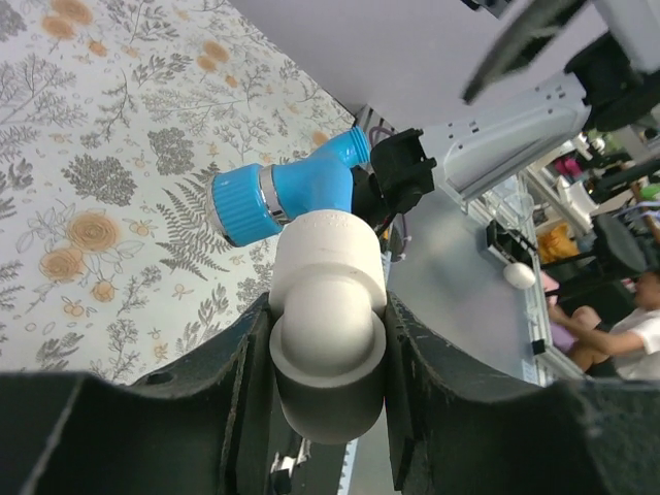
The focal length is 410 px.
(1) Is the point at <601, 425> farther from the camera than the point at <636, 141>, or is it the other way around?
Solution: My answer is the point at <636, 141>.
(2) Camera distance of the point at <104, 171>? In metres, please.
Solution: It's roughly 0.392 m from the lens.
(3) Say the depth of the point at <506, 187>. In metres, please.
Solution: The camera is 1.082 m from the point at <506, 187>.
